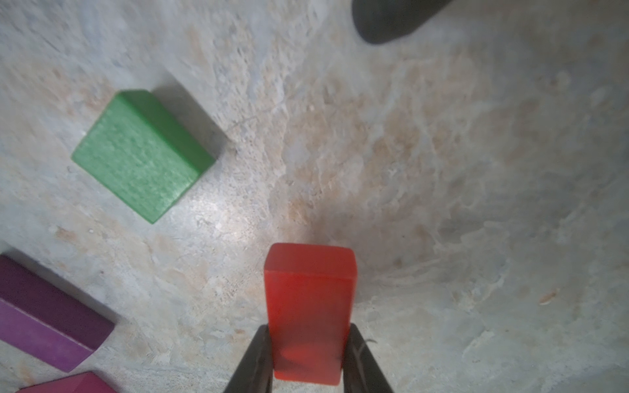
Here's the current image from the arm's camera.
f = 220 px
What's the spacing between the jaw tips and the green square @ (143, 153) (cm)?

roughly 9 cm

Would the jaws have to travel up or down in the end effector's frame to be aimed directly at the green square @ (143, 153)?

up

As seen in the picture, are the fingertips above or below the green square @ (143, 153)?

below

